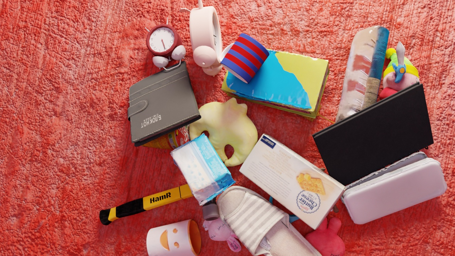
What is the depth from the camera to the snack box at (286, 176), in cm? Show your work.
Edge pixels: (249, 153), (330, 209)
Real size across the view ≈ 21.6 cm
Apparent size = √((330 - 249)² + (209 - 153)²) = 98 px
Focal length ≈ 330 px
Distance from the camera = focal length × real size / apparent size = 330 × 21.6 / 98 = 72.7 cm
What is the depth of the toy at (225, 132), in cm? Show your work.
Edge pixels: (199, 107), (253, 148)
Real size across the view ≈ 15.8 cm
Apparent size = √((253 - 199)² + (148 - 107)²) = 68 px
Distance from the camera = focal length × real size / apparent size = 330 × 15.8 / 68 = 76.7 cm
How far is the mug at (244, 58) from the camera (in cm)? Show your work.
Edge pixels: (255, 39), (231, 73)
Real size across the view ≈ 8.9 cm
Apparent size = √((255 - 231)² + (73 - 39)²) = 42 px
Distance from the camera = focal length × real size / apparent size = 330 × 8.9 / 42 = 69.9 cm
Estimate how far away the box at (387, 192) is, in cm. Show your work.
Edge pixels: (344, 204), (441, 167)
Real size across the view ≈ 22.3 cm
Apparent size = √((441 - 344)² + (204 - 167)²) = 104 px
Distance from the camera = focal length × real size / apparent size = 330 × 22.3 / 104 = 70.8 cm
